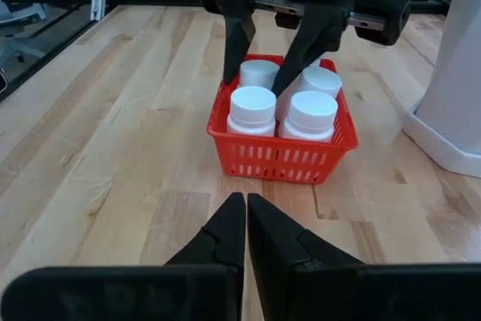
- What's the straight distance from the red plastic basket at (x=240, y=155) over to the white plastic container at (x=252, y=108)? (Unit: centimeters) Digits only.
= 4.3
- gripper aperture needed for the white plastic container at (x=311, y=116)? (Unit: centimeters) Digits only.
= 3.3
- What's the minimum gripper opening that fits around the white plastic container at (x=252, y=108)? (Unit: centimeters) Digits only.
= 3.4
